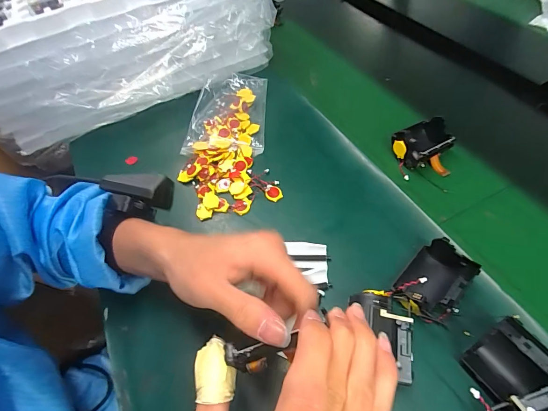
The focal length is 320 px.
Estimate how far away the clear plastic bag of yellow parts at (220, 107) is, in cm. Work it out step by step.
Opposite edges: (182, 144), (264, 144)
Physical size: about 12.7 cm
Size in the image = 264 - 182 = 82 px
Depth = focal length * physical size / size in the image = 320 * 12.7 / 82 = 49.6 cm
